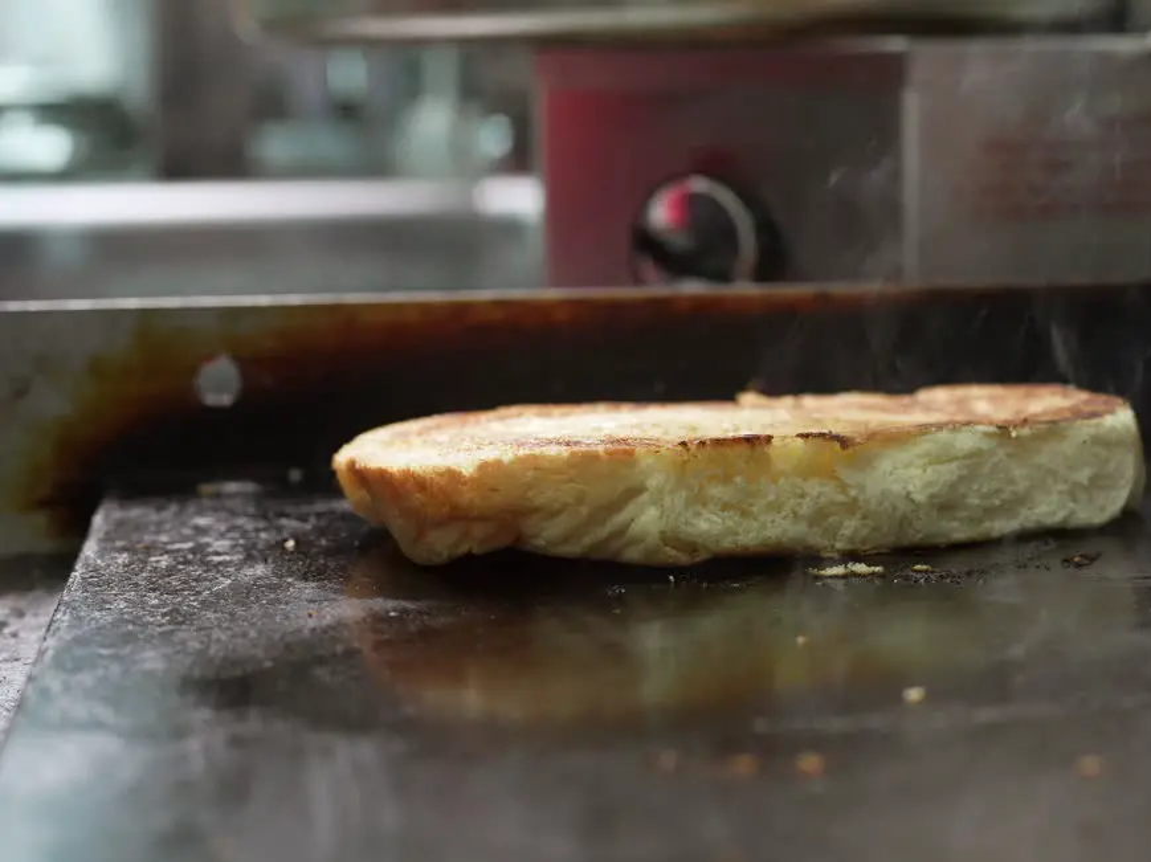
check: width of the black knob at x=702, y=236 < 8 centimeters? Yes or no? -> yes
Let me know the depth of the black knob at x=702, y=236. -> 89.5 centimeters
